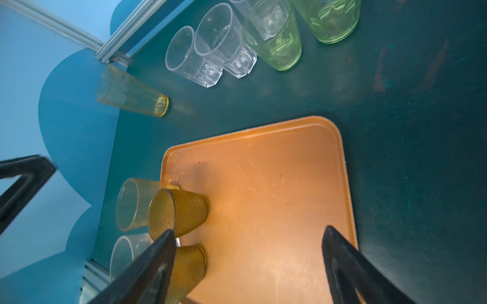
Which side of the amber tumbler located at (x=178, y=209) is its far side from the gripper, left or right, as the camera sees it?
Answer:
Left
Would a rightward sideways sweep of the gripper, in the camera's view, be the direction that could clip the amber tumbler?
Answer:
No
